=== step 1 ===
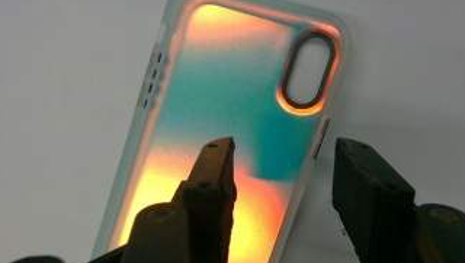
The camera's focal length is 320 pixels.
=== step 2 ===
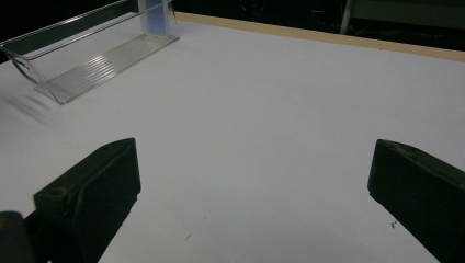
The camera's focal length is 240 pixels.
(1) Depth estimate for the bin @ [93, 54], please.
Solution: Approx. 0.433 m.
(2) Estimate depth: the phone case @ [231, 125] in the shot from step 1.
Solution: Approx. 0.130 m.
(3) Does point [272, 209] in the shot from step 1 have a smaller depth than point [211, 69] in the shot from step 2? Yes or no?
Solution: Yes.
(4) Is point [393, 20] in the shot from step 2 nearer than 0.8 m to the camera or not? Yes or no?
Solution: No.
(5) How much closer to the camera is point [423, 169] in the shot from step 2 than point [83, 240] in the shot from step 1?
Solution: 0.087 m.
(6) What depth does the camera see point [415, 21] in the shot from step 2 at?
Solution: Approx. 1.344 m.
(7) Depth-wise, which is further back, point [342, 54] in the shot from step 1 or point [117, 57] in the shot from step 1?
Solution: Point [117, 57] in the shot from step 1.
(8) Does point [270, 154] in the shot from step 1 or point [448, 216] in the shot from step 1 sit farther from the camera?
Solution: Point [270, 154] in the shot from step 1.
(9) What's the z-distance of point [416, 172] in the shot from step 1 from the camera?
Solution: Approx. 0.112 m.
